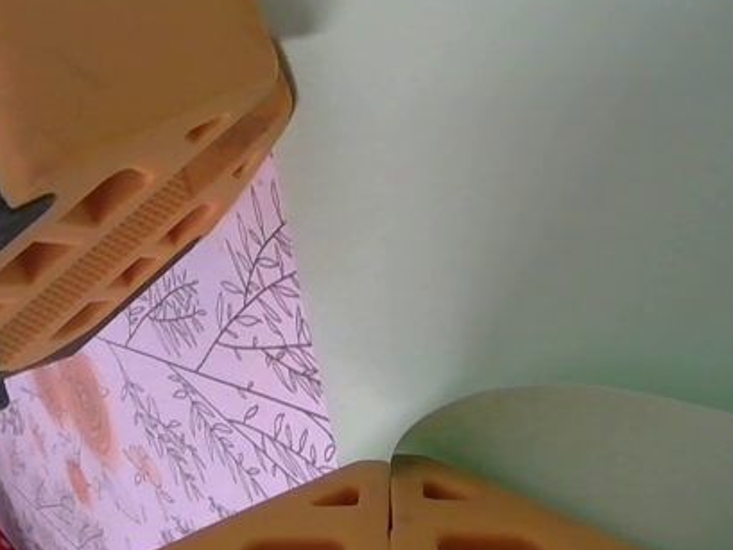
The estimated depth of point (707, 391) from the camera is 7 centimetres.
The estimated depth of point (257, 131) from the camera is 10 centimetres.
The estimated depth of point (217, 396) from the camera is 16 centimetres.
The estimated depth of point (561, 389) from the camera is 8 centimetres.
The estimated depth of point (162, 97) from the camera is 8 centimetres.
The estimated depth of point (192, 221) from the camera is 12 centimetres.
